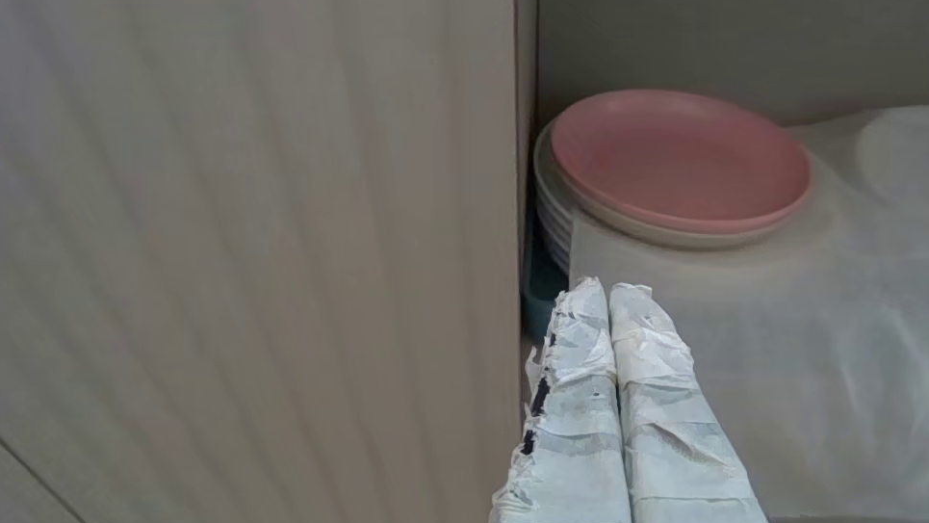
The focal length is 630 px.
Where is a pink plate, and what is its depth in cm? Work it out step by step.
Position in the image: (680, 158)
Edges: (553, 131), (807, 190)
Size in the image = √((807 - 553)² + (190 - 131)²) = 261 px
Real size ≈ 18.9 cm
Distance from the camera = focal length · real size / size in the image = 630 · 18.9 / 261 = 45.6 cm
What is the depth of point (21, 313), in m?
0.368
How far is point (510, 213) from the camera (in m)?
0.324
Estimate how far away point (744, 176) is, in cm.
47.7
